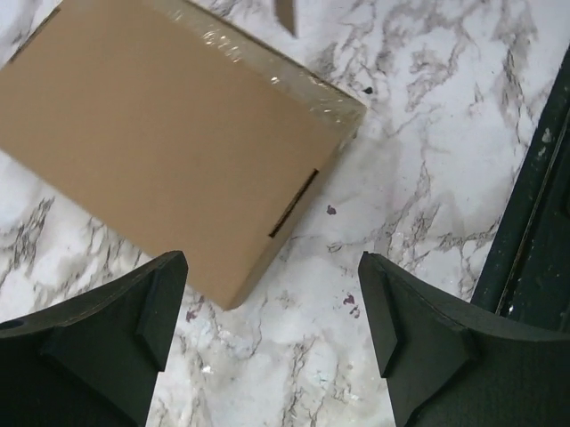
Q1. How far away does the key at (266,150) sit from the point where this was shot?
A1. There isn't a key in this view.

Q2. Camera distance of the surface at (327,314)?
A2. I'd estimate 295 millimeters.

Q3. From the camera, how far is the box at (159,133)?
A3. Roughly 262 millimeters from the viewpoint.

